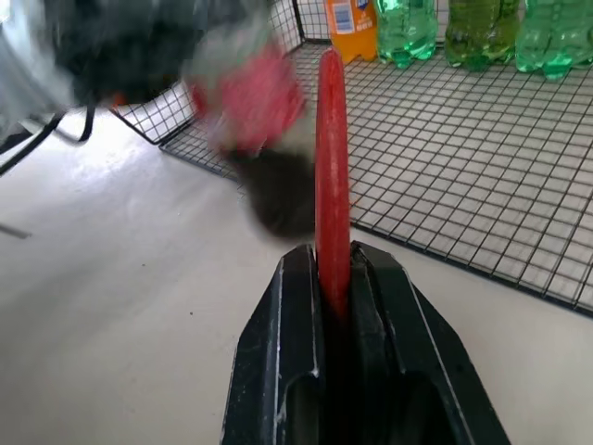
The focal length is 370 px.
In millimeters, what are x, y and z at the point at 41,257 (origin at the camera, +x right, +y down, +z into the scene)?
(-235, 33, 340)

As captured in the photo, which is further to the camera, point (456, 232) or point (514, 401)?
point (456, 232)

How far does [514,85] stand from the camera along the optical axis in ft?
1.069

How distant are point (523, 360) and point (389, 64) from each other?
350mm

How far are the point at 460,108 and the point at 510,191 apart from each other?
0.380 ft

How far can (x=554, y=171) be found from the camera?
0.806 ft

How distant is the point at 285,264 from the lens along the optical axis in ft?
0.243

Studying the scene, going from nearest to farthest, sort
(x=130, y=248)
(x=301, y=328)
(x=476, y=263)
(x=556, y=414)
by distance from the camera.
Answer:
(x=301, y=328), (x=556, y=414), (x=476, y=263), (x=130, y=248)

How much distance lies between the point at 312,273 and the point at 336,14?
1.296 ft

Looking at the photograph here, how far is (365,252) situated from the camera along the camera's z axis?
80mm

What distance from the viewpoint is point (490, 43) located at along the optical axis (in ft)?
1.073

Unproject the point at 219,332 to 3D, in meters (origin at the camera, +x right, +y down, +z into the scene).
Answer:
(-0.045, 0.069, 0.228)

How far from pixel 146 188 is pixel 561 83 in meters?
0.394

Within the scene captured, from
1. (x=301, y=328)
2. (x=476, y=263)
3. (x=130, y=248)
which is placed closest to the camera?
(x=301, y=328)

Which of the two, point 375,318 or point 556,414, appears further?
point 556,414

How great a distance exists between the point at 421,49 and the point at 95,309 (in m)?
0.387

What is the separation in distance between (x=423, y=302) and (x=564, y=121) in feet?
0.965

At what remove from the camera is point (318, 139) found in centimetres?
8.1

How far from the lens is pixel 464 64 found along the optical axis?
35.6cm

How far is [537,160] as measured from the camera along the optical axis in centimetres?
25.6

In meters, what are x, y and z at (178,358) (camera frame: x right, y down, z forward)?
(-0.070, 0.084, 0.223)

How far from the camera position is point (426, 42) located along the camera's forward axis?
0.370 meters

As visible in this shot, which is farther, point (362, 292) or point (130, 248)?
point (130, 248)
